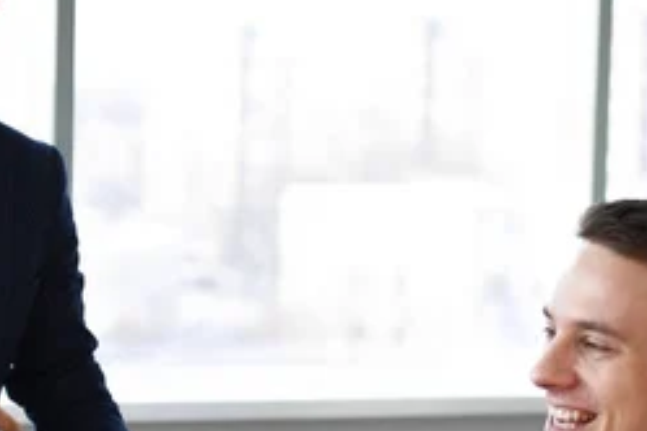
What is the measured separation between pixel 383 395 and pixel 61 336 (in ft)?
4.56

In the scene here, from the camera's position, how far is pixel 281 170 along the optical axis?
4057mm

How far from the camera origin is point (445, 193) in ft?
13.9

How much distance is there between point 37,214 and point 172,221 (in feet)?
4.42

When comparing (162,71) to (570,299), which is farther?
(162,71)

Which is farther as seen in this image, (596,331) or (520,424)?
(520,424)

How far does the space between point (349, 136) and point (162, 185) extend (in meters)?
0.41

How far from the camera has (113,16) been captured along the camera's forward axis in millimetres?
3905

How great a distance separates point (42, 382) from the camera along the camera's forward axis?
106 inches

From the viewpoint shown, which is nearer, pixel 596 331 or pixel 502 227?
pixel 596 331

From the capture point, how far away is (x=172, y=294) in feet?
13.0

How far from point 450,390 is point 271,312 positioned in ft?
1.29

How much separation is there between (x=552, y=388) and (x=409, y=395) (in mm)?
1719

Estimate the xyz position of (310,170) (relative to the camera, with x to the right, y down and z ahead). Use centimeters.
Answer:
(-3, -9, 409)

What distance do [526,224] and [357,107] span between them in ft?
1.51

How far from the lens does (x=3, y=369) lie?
2574 millimetres

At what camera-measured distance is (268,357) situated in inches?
160

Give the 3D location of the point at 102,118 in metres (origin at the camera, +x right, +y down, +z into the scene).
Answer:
(-0.42, -0.19, 3.91)

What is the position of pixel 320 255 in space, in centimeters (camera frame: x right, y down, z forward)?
(-1, 8, 411)

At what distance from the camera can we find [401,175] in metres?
4.18

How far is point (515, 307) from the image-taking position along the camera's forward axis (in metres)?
4.27
